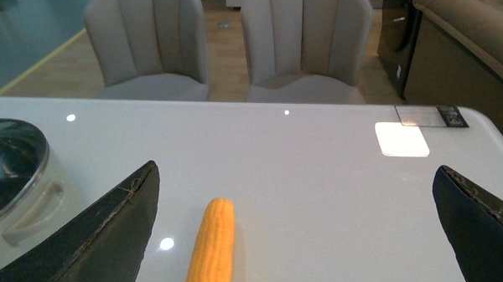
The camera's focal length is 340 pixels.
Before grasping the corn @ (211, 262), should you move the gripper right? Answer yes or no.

No.

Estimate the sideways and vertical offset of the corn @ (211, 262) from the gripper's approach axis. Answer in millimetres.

You'd move 72 mm to the left and 273 mm down.

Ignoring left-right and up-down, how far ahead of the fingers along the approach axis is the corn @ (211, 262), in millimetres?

155 mm in the pointing direction.

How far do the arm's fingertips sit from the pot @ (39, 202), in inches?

I'd put it at 15.5 in.

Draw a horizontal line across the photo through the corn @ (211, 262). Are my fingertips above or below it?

In the photo, the fingertips are above the corn @ (211, 262).

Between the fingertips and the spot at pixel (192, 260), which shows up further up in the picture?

In the picture, the fingertips appear further up.

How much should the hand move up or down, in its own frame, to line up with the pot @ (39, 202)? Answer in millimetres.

The gripper's vertical error to the pot @ (39, 202), expressed in its own frame, is 217 mm down.

